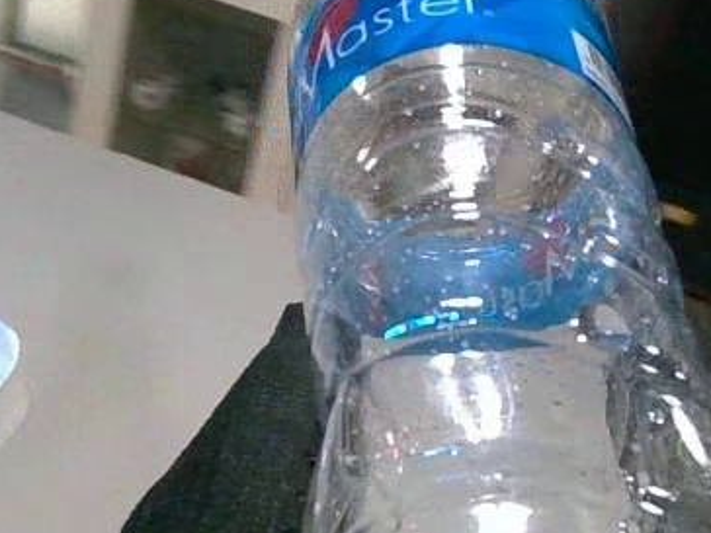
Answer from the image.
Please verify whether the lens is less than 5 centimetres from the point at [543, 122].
no

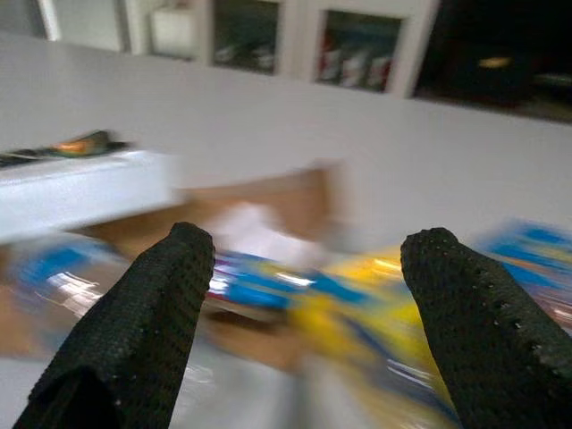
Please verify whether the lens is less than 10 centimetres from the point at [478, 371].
yes

